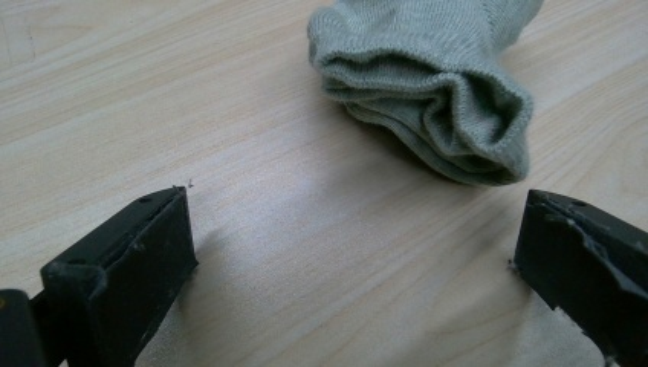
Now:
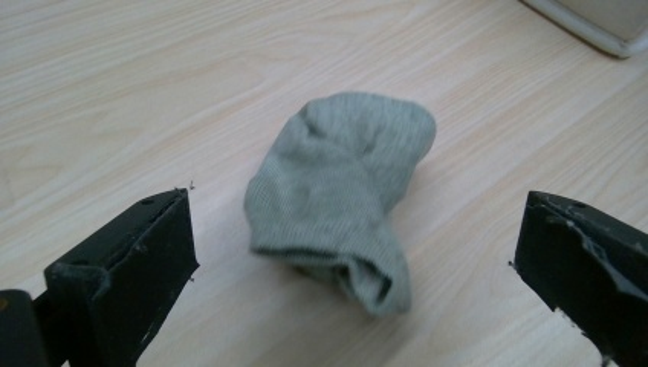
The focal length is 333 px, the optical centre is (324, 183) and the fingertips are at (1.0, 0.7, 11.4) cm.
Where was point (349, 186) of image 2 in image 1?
[452, 1]
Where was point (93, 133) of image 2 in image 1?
out of view
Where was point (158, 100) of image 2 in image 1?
out of view
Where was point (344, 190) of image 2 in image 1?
[445, 4]
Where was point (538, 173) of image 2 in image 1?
out of view
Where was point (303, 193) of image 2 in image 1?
[386, 13]
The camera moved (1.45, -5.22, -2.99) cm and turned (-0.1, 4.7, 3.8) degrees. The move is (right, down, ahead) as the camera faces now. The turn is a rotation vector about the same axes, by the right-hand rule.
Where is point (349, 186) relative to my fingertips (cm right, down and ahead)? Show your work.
In image 1: (452, 1)
Lens distortion: small
Without the rotation = (452, 1) rotated by (0.1, -4.7, -3.8) degrees = (410, -2)
Shift in y = -2 − 186 = -188 px
Pixels from centre = -2 − 183 = -185 px
Depth = (focal length × move down − pixels from centre × move ahead) ÷ shift = (333 × (-5.22) − (-185) × (-2.99)) ÷ (-188) = (-1738.26 − 553.15) ÷ (-188) = -2291.41 ÷ (-188) = 12.2 cm
Right of the camera = (x − centre x) × depth ÷ focal length = (349 − 324) × 12.2 ÷ 333 = 0.9 cm
Down from the camera = (y − centre y) × depth ÷ focal length = (186 − 183) × 12.2 ÷ 333 = 0.1 cm
From the fingertips = (right, down, depth) − fingertips = (0.9, 0.1, 12.2) − (1.0, 0.7, 11.4) = (-0.1, -0.6, 0.8) cm
If I closed now, would that point be between the fingertips? maybe
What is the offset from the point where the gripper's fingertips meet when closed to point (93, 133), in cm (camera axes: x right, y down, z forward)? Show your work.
In image 1: out of view, so can't triangulate
Depth ≈ 17.5 cm
Right of the camera = (x − centre x) × depth ÷ focal length = (93 − 324) × 17.5 ÷ 333 = -12.1 cm
Down from the camera = (y − centre y) × depth ÷ focal length = (133 − 183) × 17.5 ÷ 333 = -2.6 cm
From the fingertips = (right, down, depth) − fingertips = (-12.1, -2.6, 17.5) − (1.0, 0.7, 11.4) = (-13.1, -3.3, 6.1) cm
If I closed now, would that point be between the fingertips? no
